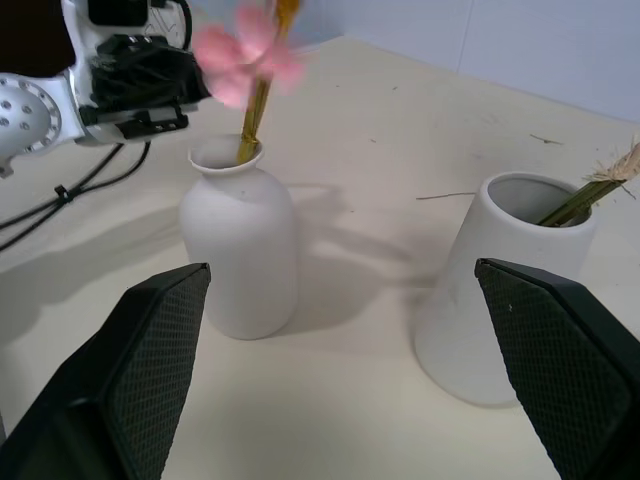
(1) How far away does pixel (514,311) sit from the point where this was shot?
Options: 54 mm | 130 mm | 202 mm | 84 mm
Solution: 84 mm
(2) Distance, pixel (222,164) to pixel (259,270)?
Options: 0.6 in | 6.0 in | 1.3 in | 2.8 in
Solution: 2.8 in
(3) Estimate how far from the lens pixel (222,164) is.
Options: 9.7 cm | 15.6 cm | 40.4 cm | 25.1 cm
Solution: 25.1 cm
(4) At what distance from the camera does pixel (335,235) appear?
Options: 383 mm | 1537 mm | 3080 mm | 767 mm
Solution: 383 mm
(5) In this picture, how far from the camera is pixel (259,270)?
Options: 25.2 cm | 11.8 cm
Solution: 25.2 cm
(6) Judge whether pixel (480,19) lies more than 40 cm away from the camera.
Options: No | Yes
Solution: Yes
